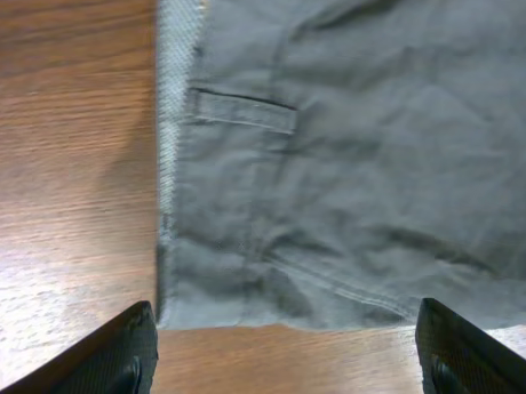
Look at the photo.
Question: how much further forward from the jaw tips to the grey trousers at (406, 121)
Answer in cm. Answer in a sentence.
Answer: The grey trousers at (406, 121) lies ahead of the gripper tips, along the gripper axis, by 9.8 cm.

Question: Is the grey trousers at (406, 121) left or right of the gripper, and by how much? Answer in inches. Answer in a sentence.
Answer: Centering the tool tip on the grey trousers at (406, 121) calls for a sideways translation of 2.2 in to the right.

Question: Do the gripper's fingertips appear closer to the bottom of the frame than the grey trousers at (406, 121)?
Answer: Yes.

